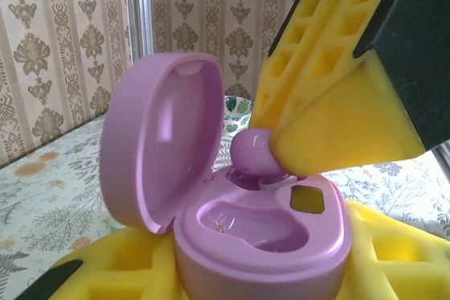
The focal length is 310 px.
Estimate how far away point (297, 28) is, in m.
0.114
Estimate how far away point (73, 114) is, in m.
0.638
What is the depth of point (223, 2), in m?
0.729
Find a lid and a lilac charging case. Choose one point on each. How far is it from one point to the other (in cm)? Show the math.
Lid: pixel (161, 135), depth ~ 7.8 cm
Lilac charging case: pixel (255, 233), depth ~ 7.0 cm
Offset across the image ~ 3.2 cm
Depth offset = 7.8 - 7.0 = 0.8 cm
Straight-line distance = sqrt(offset across the image**2 + depth offset**2) = sqrt(3.2**2 + 0.8**2) = 3.3 cm
